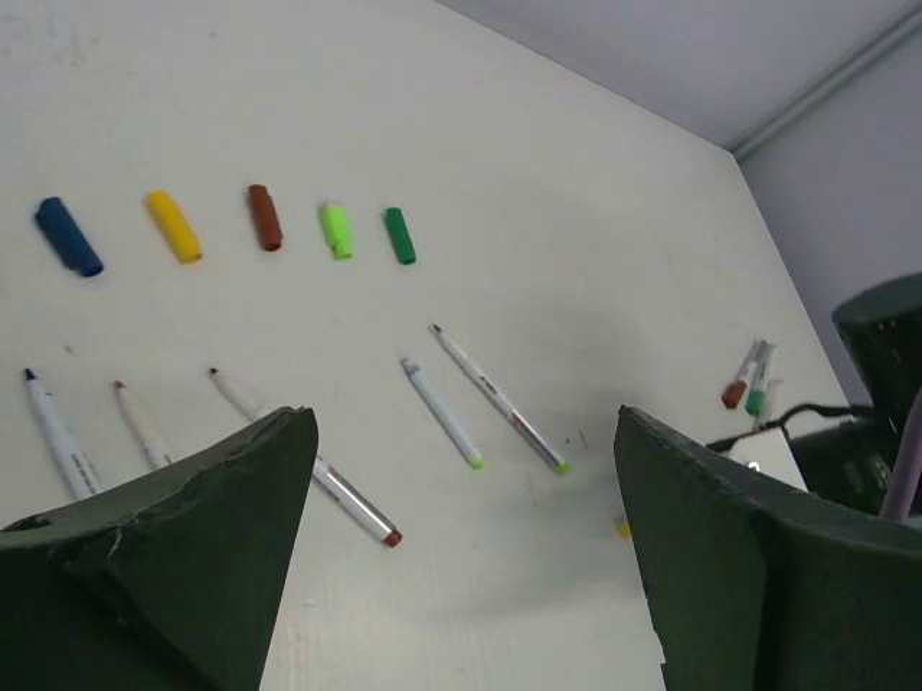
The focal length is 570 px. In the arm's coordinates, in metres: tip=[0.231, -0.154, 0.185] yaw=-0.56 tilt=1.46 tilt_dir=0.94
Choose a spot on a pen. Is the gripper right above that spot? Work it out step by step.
Pen: at (471, 370)
Where the gripper would land: (269, 544)
Offset right in the image ≈ 0.108 m
Offset up in the image ≈ 0.128 m
Image right, in the arm's axes = (cos(yaw), sin(yaw)) = (cos(-0.56), sin(-0.56)) = (0.847, -0.531)
Image up, in the arm's axes = (-sin(yaw), cos(yaw)) = (0.531, 0.847)
Move = offset right × image right + offset up × image up = 0.108 × (0.847, -0.531) + 0.128 × (0.531, 0.847) = (0.159, 0.051) m
Goal = tip + move = (0.231, -0.154) + (0.159, 0.051) = (0.390, -0.103) m
Length of the move = √(0.159² + 0.051²) = 0.167 m
Lined up (within 0.02 m)? 0.167 ≥ 0.02, so no
